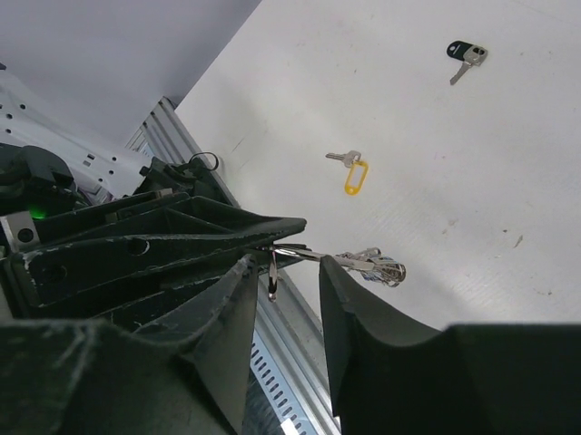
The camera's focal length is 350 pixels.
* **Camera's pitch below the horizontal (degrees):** 56
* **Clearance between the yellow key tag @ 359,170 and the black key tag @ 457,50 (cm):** 17.0
